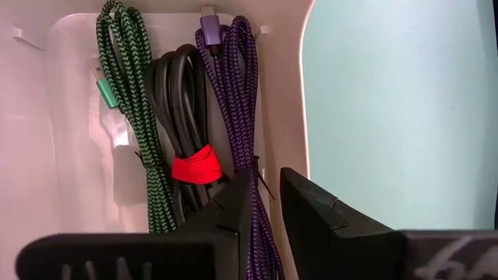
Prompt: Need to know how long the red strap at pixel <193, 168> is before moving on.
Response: ~3cm

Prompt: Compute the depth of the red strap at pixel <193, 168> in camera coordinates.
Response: ~14cm

